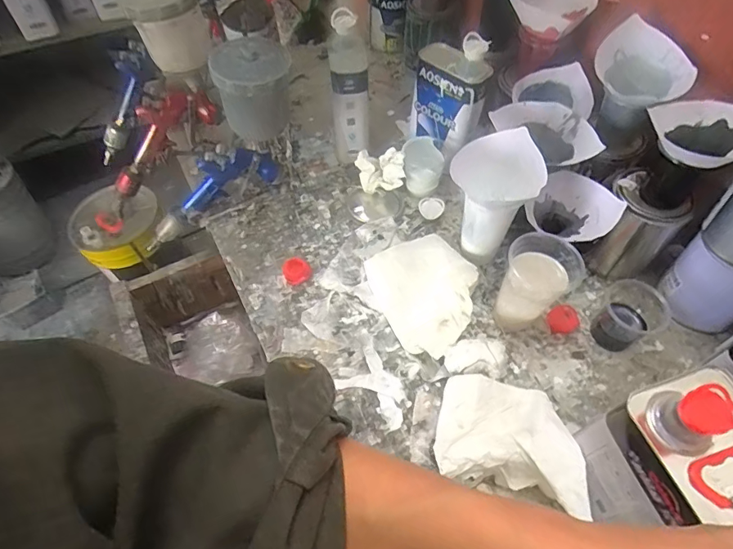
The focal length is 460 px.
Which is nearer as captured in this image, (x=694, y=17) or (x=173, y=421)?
(x=173, y=421)

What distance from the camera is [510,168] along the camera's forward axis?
2.029 ft

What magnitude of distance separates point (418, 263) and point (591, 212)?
0.824ft

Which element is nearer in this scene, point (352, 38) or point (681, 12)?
point (681, 12)

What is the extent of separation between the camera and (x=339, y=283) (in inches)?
26.89

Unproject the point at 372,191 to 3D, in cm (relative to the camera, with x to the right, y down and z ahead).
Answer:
(1.1, -14.3, 79.2)

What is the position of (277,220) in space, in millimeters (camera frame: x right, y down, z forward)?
(-149, -92, 773)

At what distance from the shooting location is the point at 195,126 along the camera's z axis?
2.734ft

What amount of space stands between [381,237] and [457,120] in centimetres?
22.5

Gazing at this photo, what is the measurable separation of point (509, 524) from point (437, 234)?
1.855 feet

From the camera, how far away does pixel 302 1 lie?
1535 mm

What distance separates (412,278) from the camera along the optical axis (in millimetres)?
654

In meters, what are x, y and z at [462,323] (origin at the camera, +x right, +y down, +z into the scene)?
(0.130, 0.066, 0.621)

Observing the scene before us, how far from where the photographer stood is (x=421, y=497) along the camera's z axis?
8.76 inches

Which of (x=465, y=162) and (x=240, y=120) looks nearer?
(x=465, y=162)

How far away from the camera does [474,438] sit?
51.6 centimetres

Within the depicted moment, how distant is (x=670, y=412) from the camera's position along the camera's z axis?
1.264 feet

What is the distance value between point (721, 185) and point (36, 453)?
27.98 inches

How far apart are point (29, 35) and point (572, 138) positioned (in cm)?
172.5

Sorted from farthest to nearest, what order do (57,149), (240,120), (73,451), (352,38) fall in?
1. (57,149)
2. (240,120)
3. (352,38)
4. (73,451)

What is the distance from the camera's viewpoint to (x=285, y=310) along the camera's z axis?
674mm

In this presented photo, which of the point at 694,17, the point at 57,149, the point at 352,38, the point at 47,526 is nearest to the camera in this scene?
the point at 47,526

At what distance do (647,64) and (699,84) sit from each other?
6.9 cm
